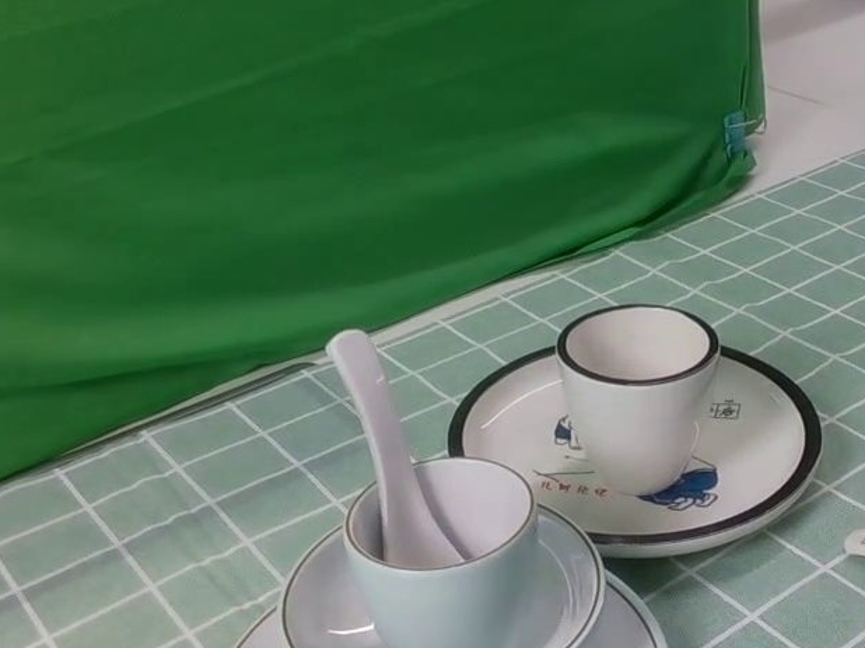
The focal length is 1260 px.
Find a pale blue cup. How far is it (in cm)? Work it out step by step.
Pixel: (447, 610)
Edge pixels: (356, 583), (537, 573)
Apparent size = √((537 − 356)² + (583 − 573)²) = 181 px
Actual size ≈ 6.7 cm
Distance from the camera = focal length × actual size / apparent size = 1260 × 6.7 / 181 = 46.6 cm
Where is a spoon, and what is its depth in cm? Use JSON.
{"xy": [416, 545], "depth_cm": 49.8}
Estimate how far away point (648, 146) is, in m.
0.90
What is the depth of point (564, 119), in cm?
84.3
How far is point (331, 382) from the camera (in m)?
0.73
